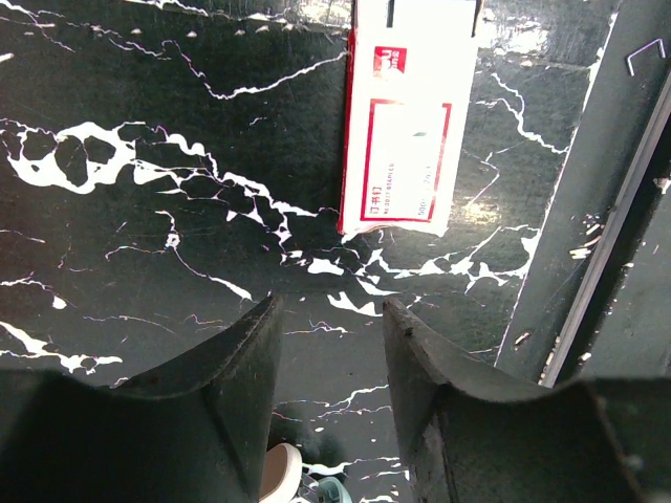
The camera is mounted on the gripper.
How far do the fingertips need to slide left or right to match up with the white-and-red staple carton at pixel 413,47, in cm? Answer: right 2.5 centimeters
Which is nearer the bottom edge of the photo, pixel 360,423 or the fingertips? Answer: pixel 360,423
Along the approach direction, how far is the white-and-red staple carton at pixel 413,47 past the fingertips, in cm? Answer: 4.8 centimeters
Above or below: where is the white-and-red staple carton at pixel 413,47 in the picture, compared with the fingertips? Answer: above
